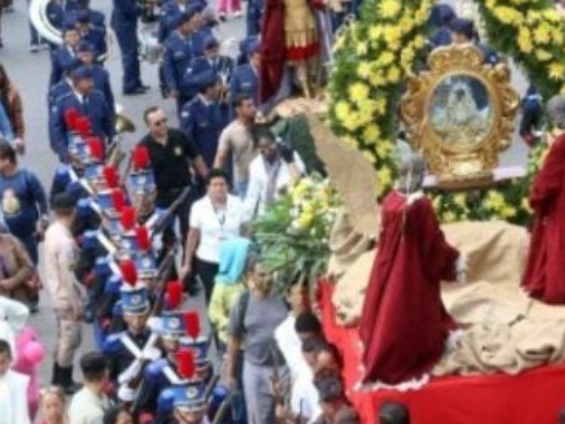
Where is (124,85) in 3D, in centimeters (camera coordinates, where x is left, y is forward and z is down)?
(166, 3236, -133)

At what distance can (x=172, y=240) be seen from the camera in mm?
23340

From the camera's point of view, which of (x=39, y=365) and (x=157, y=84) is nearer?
(x=39, y=365)

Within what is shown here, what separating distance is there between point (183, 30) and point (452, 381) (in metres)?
11.0

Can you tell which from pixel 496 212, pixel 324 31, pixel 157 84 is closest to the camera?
pixel 496 212

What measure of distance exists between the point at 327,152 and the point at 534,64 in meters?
2.50

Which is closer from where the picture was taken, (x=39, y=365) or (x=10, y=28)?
(x=39, y=365)

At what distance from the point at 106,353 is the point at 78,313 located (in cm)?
307

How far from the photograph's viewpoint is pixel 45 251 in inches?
884

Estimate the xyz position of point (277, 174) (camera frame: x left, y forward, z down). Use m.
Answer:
(0.03, 22.72, -0.28)

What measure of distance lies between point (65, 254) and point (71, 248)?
7cm

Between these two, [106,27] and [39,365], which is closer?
[39,365]

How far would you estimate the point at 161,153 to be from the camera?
24.2 metres

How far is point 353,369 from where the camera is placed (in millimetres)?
17950

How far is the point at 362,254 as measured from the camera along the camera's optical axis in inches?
753

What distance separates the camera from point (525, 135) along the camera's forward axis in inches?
931

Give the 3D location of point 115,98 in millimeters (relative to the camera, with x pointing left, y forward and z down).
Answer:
(1746, 32084, -1190)

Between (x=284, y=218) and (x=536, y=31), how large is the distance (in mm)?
2105

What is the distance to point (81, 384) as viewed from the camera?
22269mm

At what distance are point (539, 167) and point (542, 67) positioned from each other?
66.6 inches

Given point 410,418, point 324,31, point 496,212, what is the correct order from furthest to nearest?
1. point 324,31
2. point 496,212
3. point 410,418

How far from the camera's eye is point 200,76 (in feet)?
88.6

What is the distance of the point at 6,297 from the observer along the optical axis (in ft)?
71.9
